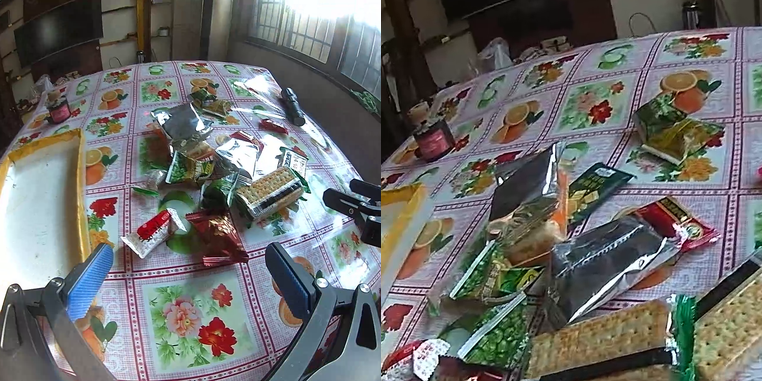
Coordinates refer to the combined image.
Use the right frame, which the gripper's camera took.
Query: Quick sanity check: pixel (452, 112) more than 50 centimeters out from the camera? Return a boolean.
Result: true
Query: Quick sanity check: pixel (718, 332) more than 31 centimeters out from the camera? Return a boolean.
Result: false
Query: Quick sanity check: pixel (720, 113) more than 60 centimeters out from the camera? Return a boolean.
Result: false
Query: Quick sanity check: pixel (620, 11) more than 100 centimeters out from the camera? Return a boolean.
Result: true
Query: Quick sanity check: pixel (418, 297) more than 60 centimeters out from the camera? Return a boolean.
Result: false
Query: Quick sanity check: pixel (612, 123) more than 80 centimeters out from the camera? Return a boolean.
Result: false
